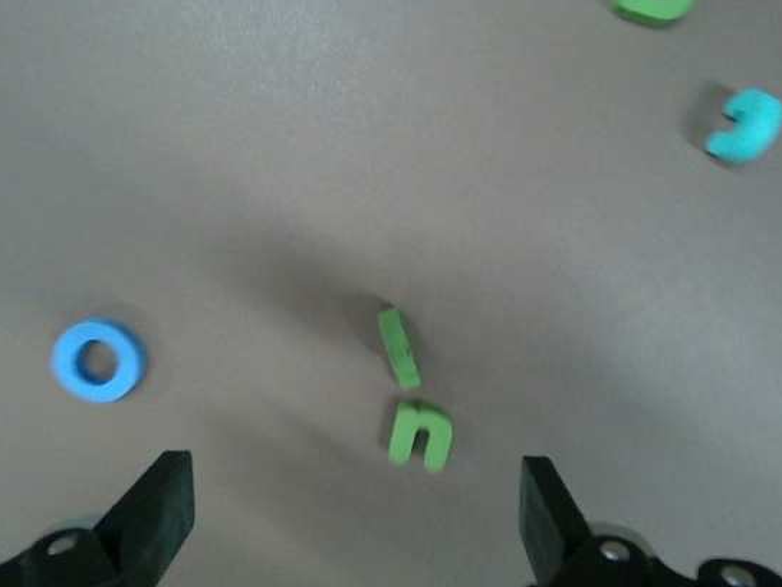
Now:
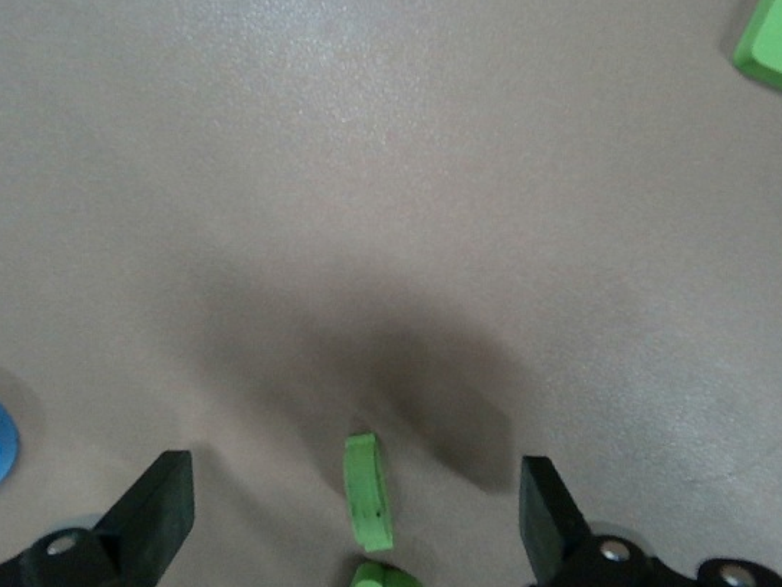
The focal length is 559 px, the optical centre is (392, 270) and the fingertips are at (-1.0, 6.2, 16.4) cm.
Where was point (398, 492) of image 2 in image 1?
[419, 347]
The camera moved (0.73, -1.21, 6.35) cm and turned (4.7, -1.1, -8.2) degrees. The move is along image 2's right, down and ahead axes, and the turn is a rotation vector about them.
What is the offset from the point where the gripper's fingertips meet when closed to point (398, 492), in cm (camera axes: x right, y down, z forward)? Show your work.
In image 1: (419, 347)
Lens distortion: small
Corrected for the turn = (419, 347) rotated by (-4.7, 1.1, 8.2) degrees = (415, 398)
Disparity in y = 398 - 492 = -94 px
Pixels from centre = 398 - 270 = 128 px
Depth = (focal length * move down - pixels from centre * move ahead) / disparity = (559 * (-1.21) - 128 * 6.35) / (-94) = (-676.39 - 812.8) / (-94) = -1489.19 / (-94) = 15.8 cm
Right of the camera = (x - centre x) * depth / focal length = (398 - 392) * 15.8 / 559 = 0.2 cm
Down from the camera = (y - centre y) * depth / focal length = (492 - 270) * 15.8 / 559 = 6.3 cm
Offset = (right, down, depth) - fingertips = (0.2, 6.3, 15.8) - (-1.0, 6.2, 16.4) = (1.2, 0.1, -0.6) cm
Would closing now pinch that exact spot? yes
